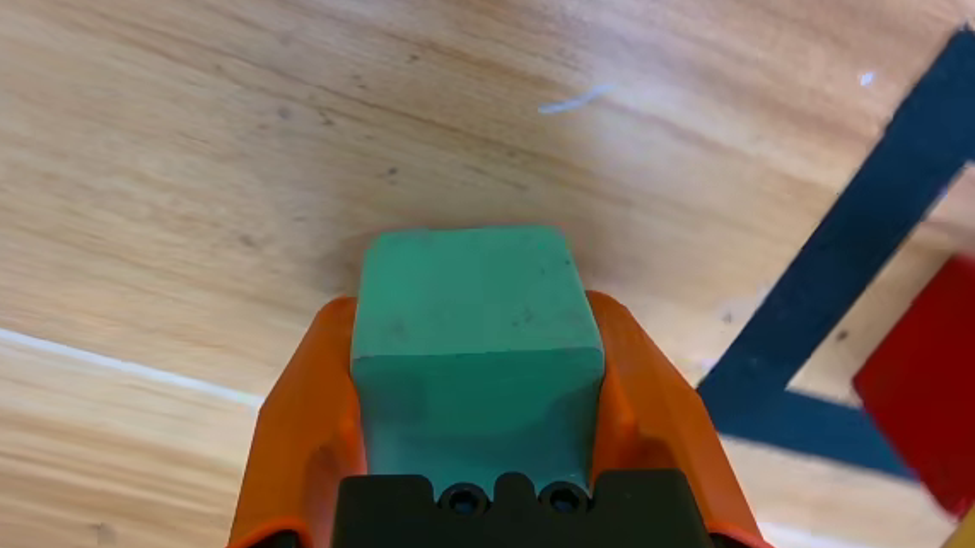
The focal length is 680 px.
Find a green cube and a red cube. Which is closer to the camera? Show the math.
Green cube: pixel (472, 354), depth ≈ 10.8 cm
Red cube: pixel (924, 381), depth ≈ 14.3 cm
Comparison: 10.8 < 14.3
Answer: green cube
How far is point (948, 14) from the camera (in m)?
0.12
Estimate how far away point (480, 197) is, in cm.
13.9
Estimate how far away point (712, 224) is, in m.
0.14
